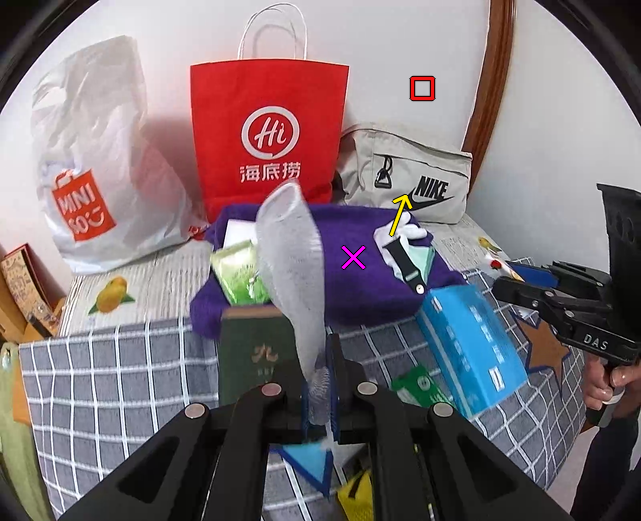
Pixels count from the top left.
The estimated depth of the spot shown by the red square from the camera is 43 centimetres.
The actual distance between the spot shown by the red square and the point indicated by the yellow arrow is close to 32 centimetres.
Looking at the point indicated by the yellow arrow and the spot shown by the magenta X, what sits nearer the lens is the spot shown by the magenta X.
